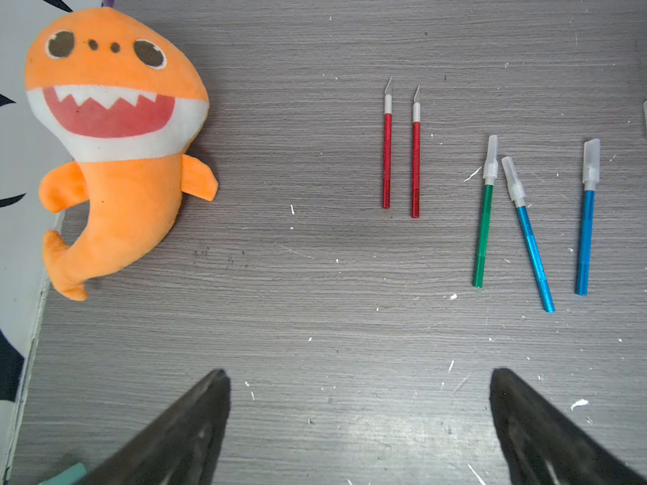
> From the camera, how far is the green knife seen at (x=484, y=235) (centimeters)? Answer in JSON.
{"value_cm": 24.1}
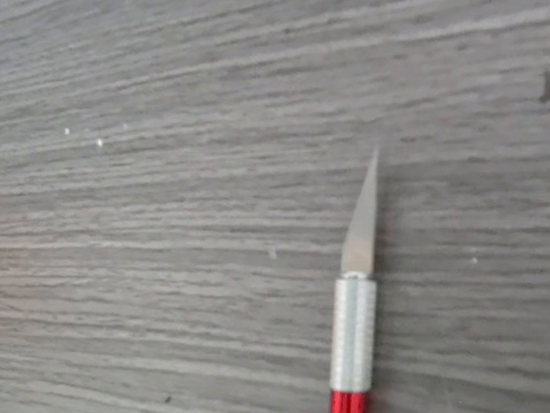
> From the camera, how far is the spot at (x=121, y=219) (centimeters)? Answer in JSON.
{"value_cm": 15.4}
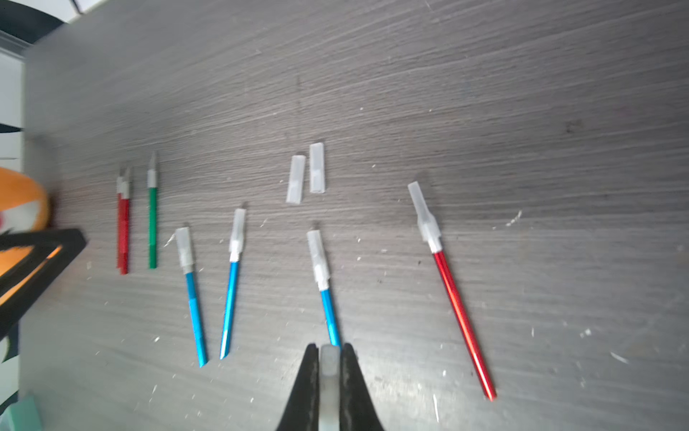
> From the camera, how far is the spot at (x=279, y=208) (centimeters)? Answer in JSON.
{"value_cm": 23.7}
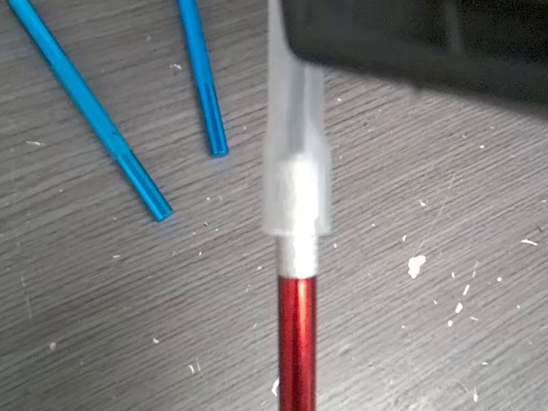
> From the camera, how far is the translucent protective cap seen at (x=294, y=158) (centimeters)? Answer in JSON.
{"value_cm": 7.6}
